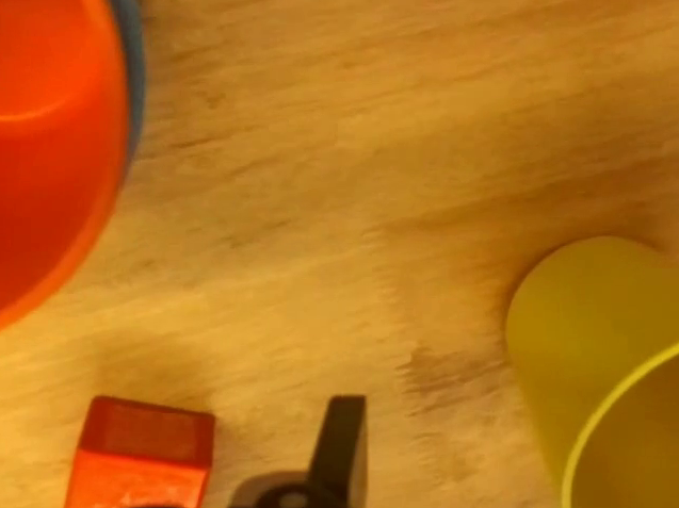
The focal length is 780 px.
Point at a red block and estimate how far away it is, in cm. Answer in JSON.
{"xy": [135, 472], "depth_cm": 21.9}
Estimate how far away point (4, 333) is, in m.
0.22
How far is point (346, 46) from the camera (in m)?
0.20
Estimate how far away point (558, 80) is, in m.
0.22
